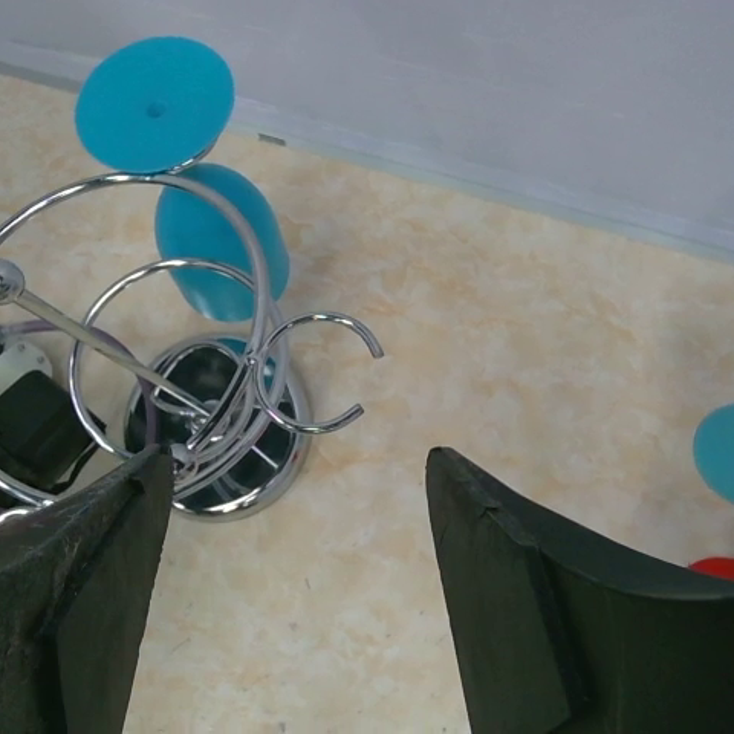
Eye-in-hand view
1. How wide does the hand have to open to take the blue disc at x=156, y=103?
about 7.3 cm
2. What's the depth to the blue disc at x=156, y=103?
about 27.2 cm
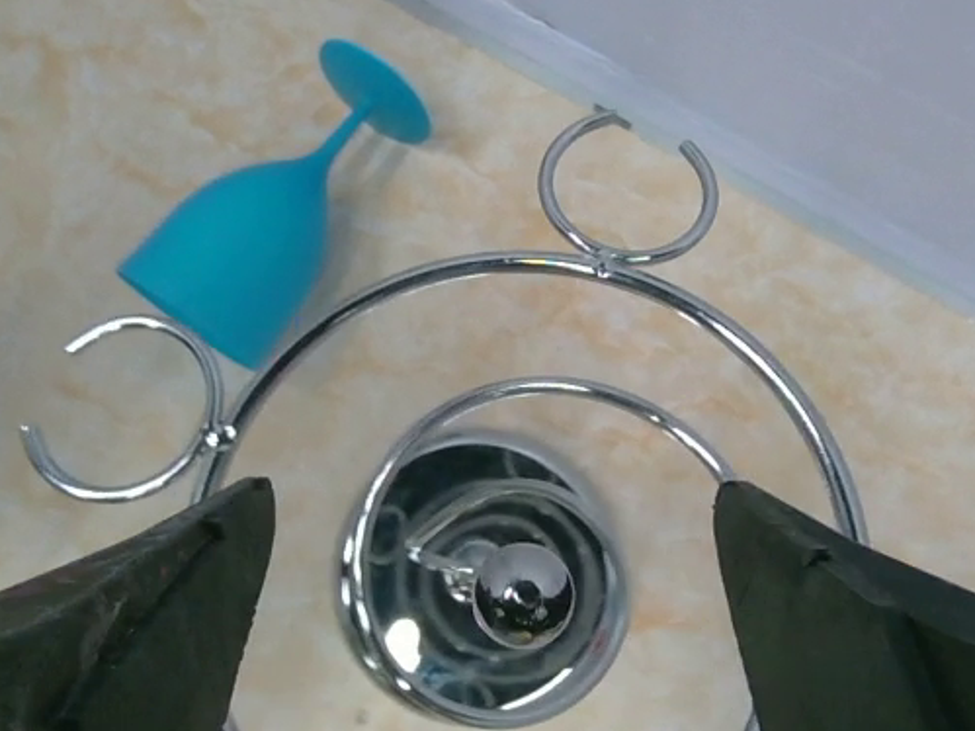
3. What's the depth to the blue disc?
about 41.4 cm
